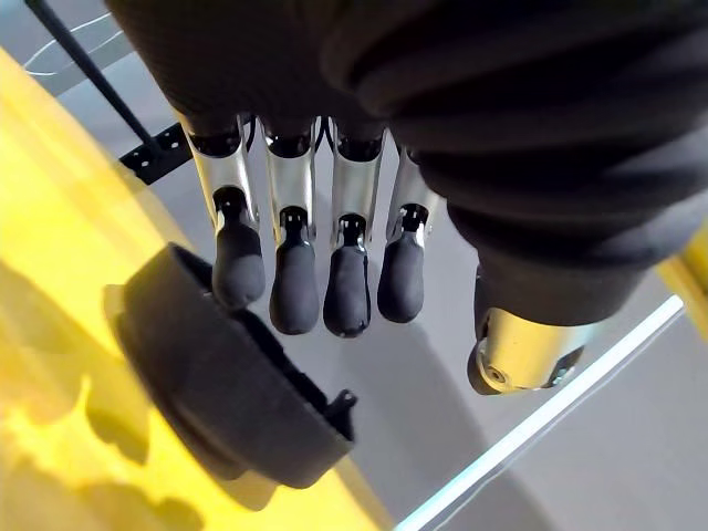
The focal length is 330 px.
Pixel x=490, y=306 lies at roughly 10cm from the camera.
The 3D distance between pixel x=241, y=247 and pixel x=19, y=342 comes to 9cm.
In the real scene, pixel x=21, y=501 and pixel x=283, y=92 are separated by 13cm, point to point.
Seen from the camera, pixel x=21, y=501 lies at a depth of 9cm.
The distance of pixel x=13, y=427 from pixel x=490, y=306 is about 15cm.
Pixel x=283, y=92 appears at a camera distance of 7cm.
